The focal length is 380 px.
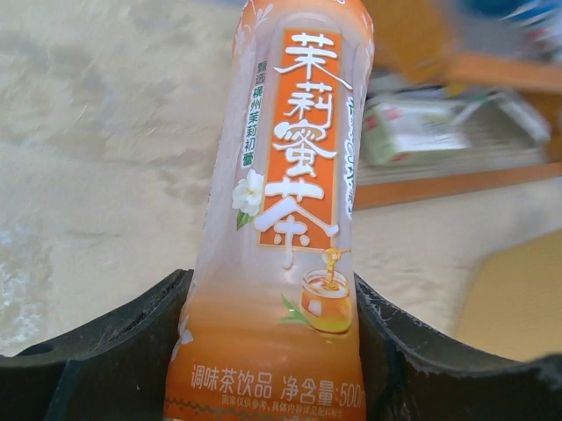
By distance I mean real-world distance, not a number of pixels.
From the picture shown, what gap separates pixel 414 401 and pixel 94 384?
0.180ft

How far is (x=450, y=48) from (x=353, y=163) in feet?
0.502

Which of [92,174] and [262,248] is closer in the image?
[262,248]

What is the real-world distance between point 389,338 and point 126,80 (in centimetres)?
30.8

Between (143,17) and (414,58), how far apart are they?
246mm

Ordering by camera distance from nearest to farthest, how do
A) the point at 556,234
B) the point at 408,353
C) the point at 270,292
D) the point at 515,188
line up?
1. the point at 408,353
2. the point at 270,292
3. the point at 556,234
4. the point at 515,188

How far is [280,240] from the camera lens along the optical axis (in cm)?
10.3

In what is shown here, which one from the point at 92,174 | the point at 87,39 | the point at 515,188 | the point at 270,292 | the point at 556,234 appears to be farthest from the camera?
the point at 515,188

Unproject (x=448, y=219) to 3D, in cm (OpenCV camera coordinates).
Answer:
(19.5, 1.1, 43.6)

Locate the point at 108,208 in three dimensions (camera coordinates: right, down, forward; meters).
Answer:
(-0.123, -0.002, 0.270)

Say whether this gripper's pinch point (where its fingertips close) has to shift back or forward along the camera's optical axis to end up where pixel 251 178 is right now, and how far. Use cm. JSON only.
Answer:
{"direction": "back", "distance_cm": 3.6}

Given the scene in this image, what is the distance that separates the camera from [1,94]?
0.264m

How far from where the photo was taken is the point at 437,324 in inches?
14.58

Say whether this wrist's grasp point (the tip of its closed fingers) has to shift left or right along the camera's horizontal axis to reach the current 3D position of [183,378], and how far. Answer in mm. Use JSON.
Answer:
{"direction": "left", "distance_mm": 18}

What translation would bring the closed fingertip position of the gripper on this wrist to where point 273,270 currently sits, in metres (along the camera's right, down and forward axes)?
(0.004, -0.010, -0.049)

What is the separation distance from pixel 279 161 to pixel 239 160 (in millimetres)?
13

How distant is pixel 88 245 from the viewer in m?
0.255

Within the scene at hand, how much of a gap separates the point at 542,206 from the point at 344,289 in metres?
0.574

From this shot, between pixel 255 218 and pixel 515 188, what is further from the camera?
pixel 515 188

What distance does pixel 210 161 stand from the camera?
1.051 feet

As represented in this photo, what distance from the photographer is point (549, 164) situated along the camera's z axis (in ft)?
1.837

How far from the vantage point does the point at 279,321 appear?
3.67 inches

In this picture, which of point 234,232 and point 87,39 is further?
point 87,39

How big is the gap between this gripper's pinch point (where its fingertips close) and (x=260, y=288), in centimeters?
5.1

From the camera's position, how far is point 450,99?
1.488ft

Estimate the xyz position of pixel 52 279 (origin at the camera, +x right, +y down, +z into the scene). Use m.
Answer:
(-0.144, 0.043, 0.238)

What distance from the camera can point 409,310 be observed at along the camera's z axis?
0.360 meters
